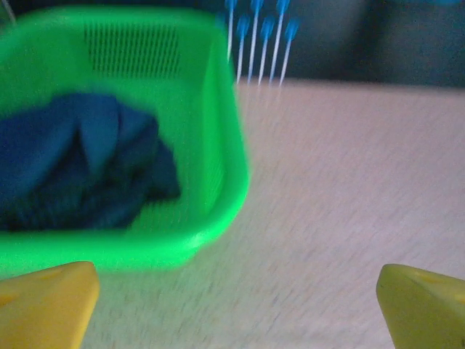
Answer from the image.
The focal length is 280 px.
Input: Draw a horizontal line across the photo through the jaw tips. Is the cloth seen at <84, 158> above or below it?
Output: In the photo, the cloth seen at <84, 158> is above the jaw tips.
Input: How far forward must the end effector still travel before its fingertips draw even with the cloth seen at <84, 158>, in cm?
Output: Roughly 10.9 cm ahead of the tips.
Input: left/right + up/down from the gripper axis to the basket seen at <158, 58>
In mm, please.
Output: The gripper should go 118 mm left and 36 mm up.
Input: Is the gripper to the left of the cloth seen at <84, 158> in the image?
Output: No
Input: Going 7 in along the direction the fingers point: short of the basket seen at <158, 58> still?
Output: Yes
